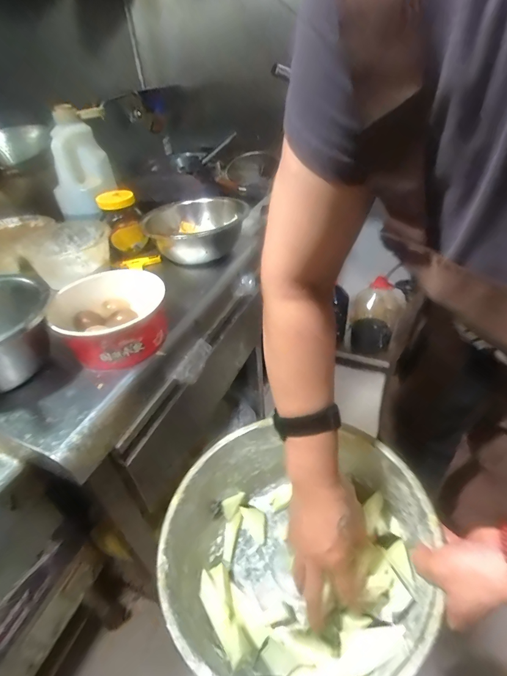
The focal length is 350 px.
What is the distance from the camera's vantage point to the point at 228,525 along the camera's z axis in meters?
0.501

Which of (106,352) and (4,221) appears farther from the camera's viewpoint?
(4,221)

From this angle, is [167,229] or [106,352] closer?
[106,352]

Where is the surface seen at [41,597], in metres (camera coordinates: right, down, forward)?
(-0.325, 0.399, 0.537)

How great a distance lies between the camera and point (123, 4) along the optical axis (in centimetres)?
126.9

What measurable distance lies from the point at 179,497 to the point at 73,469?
13.2cm

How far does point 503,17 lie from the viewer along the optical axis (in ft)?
0.519

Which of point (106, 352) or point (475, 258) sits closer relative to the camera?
point (475, 258)

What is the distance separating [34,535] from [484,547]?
1.824 ft

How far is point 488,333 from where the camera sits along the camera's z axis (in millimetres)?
261

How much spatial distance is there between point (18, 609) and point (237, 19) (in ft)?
5.858

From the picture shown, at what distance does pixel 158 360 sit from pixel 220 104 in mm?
1324

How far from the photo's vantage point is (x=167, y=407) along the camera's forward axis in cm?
53.2

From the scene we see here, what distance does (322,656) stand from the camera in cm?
37.1

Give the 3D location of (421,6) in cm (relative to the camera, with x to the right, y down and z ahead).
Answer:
(8.0, -15.8, 16.6)

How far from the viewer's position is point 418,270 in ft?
0.916

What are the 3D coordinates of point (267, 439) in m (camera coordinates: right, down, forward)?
(0.022, 0.154, 0.531)

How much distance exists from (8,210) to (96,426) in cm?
75.7

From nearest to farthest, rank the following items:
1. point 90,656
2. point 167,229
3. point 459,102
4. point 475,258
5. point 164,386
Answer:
point 459,102
point 475,258
point 164,386
point 167,229
point 90,656

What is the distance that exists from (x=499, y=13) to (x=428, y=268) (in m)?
0.145

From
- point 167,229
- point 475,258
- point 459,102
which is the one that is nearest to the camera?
point 459,102

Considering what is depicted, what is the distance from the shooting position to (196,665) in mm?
316

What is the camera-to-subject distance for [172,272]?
0.696m
